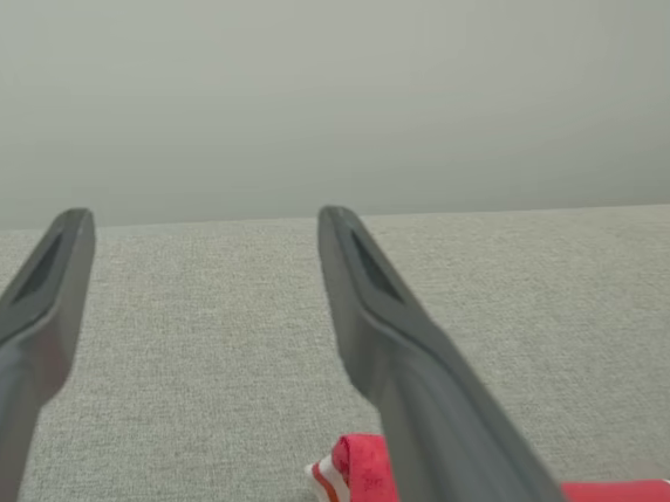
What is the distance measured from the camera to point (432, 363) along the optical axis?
81 millimetres

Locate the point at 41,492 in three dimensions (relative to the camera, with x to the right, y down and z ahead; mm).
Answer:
(-125, 107, 236)

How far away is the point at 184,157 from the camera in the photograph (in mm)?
663

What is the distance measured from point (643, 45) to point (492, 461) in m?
0.739

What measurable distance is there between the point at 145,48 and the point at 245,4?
11.8 cm

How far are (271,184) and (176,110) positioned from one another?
0.494 ft

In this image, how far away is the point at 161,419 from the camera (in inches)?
10.91

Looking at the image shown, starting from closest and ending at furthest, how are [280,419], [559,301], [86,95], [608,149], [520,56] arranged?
[280,419]
[559,301]
[86,95]
[520,56]
[608,149]

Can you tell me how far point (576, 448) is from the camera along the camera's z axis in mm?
303

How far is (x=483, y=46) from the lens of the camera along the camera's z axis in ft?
2.157

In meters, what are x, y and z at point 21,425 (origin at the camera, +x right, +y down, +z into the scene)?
(-0.039, 0.023, 0.067)

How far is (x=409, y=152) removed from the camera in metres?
0.716

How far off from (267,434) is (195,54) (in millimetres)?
450

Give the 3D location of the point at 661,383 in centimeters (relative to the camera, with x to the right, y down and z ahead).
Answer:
(16.3, 6.6, 34.8)

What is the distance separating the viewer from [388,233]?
1.547 ft

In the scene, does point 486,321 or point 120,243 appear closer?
point 486,321

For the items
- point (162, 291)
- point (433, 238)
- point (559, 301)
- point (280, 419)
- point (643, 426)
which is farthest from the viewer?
point (433, 238)

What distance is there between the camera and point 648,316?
0.398m

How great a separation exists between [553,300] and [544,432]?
115mm

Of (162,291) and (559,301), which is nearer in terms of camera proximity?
(162,291)

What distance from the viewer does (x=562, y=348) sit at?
14.25 inches

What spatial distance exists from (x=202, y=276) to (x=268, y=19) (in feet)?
1.112
